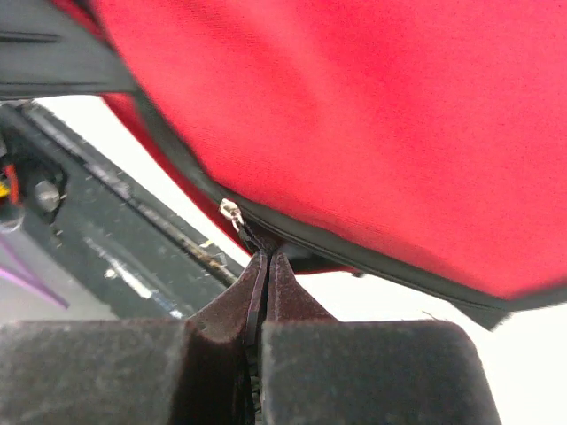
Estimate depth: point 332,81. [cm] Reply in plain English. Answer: Point 332,81 appears at a camera distance of 15.3 cm.
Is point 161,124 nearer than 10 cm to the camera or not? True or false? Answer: False
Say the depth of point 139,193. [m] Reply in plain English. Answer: Point 139,193 sits 0.305 m from the camera.
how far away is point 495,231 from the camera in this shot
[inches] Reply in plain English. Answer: Point 495,231 lies at roughly 6.5 in from the camera.
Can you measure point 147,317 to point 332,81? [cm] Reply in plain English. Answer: Taking depth into account, point 147,317 and point 332,81 are 29.2 cm apart.
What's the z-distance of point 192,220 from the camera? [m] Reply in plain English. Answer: Point 192,220 lies at roughly 0.284 m from the camera.
